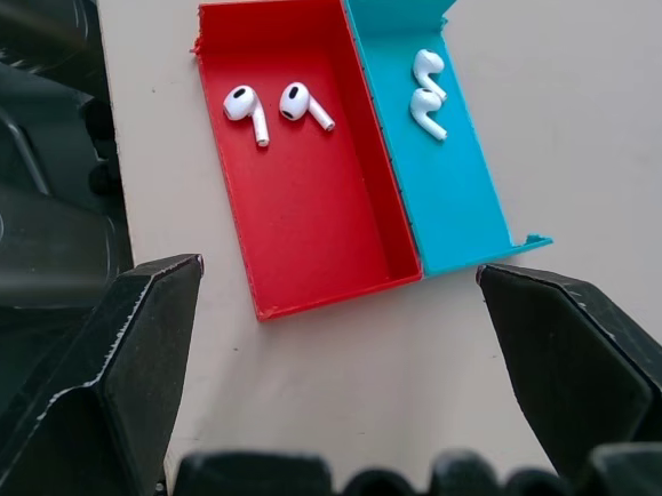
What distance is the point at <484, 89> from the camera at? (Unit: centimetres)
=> Approx. 26.7 centimetres.
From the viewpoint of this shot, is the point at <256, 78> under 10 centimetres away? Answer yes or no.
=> No.
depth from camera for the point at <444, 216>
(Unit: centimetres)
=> Approx. 24.0 centimetres.
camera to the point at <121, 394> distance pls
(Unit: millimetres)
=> Approx. 59 millimetres.
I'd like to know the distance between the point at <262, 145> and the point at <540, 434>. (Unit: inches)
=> Approx. 6.9 inches.
